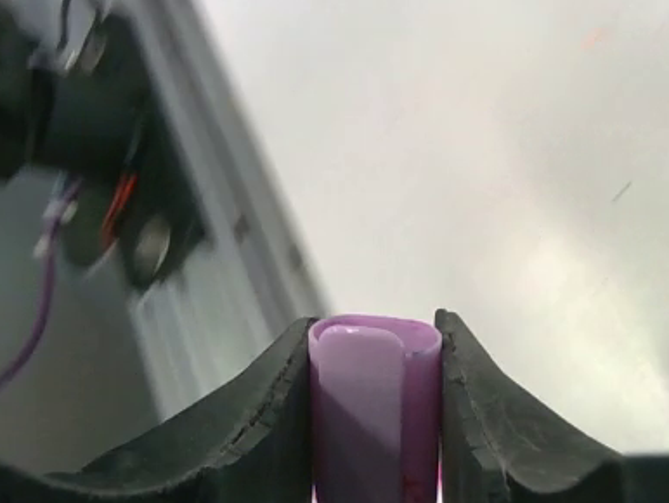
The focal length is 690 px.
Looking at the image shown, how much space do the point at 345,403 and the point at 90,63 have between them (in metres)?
0.438

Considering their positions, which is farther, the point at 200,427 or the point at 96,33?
the point at 96,33

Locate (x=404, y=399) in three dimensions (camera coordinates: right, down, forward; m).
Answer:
(0.012, 0.024, 0.111)

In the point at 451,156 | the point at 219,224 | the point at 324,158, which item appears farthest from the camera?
the point at 219,224

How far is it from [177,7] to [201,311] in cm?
20.2

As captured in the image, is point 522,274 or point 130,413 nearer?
point 522,274

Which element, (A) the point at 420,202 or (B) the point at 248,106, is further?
(B) the point at 248,106

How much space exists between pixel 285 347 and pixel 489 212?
0.160 meters

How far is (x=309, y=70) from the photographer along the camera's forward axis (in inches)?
13.72

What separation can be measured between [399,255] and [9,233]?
366 mm

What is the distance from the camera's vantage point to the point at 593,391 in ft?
0.735

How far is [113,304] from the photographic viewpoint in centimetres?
43.4

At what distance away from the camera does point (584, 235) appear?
233 millimetres

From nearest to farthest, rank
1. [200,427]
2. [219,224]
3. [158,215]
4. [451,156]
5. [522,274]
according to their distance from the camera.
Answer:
[200,427] < [522,274] < [451,156] < [219,224] < [158,215]

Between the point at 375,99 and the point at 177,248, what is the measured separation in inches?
5.73

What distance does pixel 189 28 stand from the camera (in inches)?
17.02

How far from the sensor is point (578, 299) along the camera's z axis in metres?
0.232

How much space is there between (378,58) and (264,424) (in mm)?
255

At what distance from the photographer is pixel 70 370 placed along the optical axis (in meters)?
0.459

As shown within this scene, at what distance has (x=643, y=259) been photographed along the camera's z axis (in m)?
0.218

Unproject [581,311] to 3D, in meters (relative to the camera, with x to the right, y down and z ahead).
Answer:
(0.086, 0.021, 0.231)

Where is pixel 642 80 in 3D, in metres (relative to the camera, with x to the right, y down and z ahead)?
(0.106, -0.059, 0.226)

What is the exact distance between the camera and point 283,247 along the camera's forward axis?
343mm
